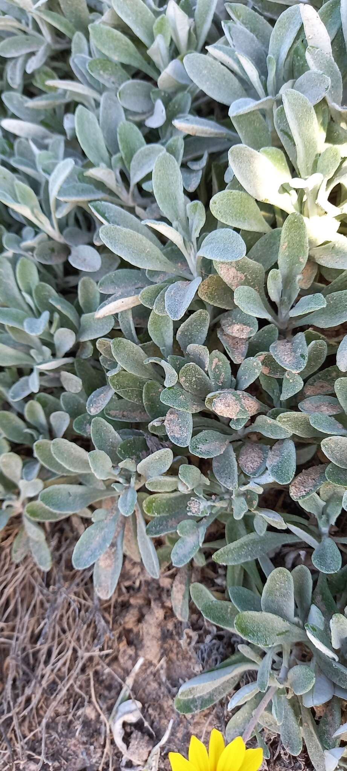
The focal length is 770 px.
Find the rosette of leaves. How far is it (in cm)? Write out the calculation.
Pixel: (173, 257)
Opposite edges: (160, 152), (177, 320)
Apparent span = √((177 − 160)² + (320 − 152)²) = 169 px
Real span ≈ 9.3 cm
Distance from the camera = focal length × real span ÷ apparent span = 770 × 9.3 ÷ 169 = 42.4 cm
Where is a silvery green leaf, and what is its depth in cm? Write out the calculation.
Pixel: (302, 129)
Opposite edges: (291, 89), (310, 173)
Apparent span = √((310 − 291)² + (173 − 89)²) = 86 px
Real span ≈ 4.4 cm
Distance from the camera = focal length × real span ÷ apparent span = 770 × 4.4 ÷ 86 = 39.4 cm
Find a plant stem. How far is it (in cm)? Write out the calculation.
Pixel: (258, 712)
Opposite edges: (243, 741), (274, 685)
Apparent span = √((274 − 243)² + (741 − 685)²) = 64 px
Real span ≈ 3.2 cm
Distance from the camera = focal length × real span ÷ apparent span = 770 × 3.2 ÷ 64 = 38.5 cm
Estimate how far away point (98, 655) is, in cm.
49.5
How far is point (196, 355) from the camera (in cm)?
42.6
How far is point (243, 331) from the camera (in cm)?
41.6
